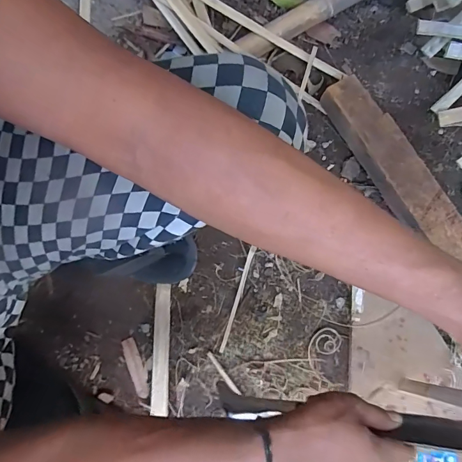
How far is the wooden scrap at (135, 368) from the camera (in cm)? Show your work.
Edge pixels: (125, 339), (147, 399)
Actual size ≈ 9.7 cm
Size in the image = sqrt((147 - 125)^2 + (399 - 339)^2) = 64 px
Focal length ≈ 380 px
Distance from the camera = focal length * actual size / size in the image = 380 * 9.7 / 64 = 57.6 cm
